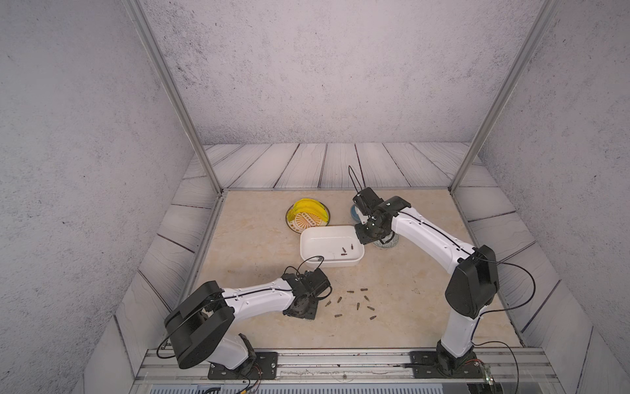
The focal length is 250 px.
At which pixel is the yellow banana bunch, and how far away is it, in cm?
(304, 205), 109.3 cm
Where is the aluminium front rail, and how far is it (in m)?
(517, 368), 0.715 m
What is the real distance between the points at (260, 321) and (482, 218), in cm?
98.5
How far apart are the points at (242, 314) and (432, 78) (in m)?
0.95
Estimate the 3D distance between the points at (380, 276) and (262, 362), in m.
0.49
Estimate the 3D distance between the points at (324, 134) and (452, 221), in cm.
68.3
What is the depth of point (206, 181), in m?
1.17
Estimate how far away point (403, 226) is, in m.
0.58
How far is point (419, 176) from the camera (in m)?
1.22
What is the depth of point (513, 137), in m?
0.88
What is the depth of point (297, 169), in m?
1.19
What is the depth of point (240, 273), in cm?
95.1
